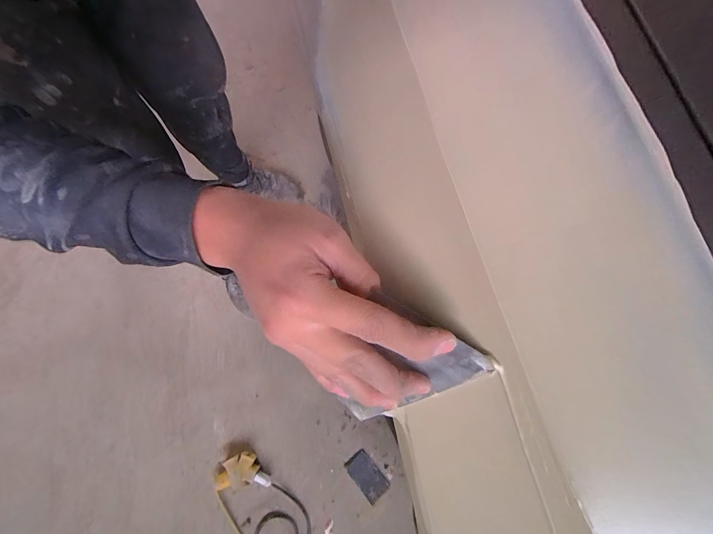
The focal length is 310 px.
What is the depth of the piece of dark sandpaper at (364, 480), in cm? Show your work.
Edge pixels: (351, 456), (382, 495)
True span ≈ 13.7 cm
Span in the image = sqrt((382 - 351)^2 + (495 - 456)^2) = 50 px
Distance from the camera = focal length * true span / span in the image = 310 * 13.7 / 50 = 84.9 cm
